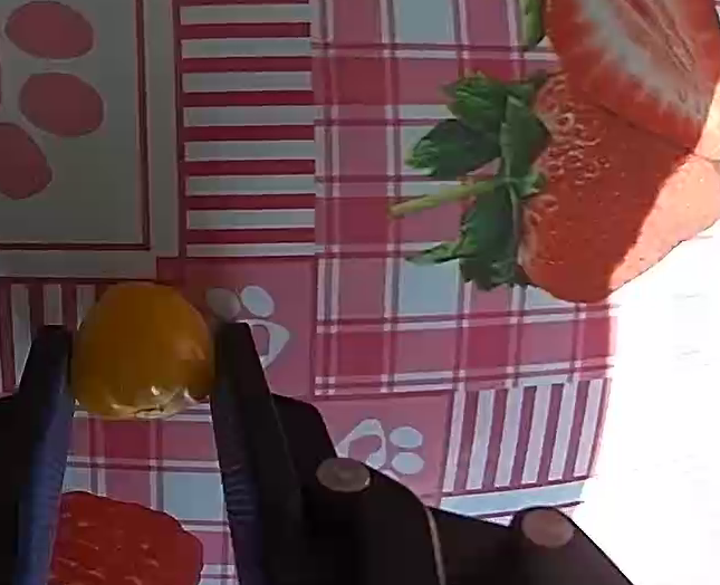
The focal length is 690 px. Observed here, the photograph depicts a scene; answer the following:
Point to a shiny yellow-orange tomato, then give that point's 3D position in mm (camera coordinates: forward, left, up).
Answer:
[141, 347], at (104, 34, -9)

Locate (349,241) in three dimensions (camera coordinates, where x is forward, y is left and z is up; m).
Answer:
(0.130, 0.002, 0.009)

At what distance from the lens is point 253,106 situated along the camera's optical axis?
0.400 ft

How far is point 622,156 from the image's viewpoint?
138 millimetres

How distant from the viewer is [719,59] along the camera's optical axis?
0.140 m

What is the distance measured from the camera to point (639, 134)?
0.138 m

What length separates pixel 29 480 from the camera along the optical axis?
7.2cm

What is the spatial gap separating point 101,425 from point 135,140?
0.188ft

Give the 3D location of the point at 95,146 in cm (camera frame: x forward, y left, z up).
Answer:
(11.8, 4.8, 2.7)

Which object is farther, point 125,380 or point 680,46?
point 680,46

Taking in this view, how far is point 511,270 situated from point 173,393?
0.231 feet

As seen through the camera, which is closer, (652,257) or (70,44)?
(70,44)

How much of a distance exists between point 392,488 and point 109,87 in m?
0.086

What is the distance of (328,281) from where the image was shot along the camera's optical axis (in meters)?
0.131

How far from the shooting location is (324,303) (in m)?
0.132

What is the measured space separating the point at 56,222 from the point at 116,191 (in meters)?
0.013

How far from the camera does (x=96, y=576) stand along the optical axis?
136mm
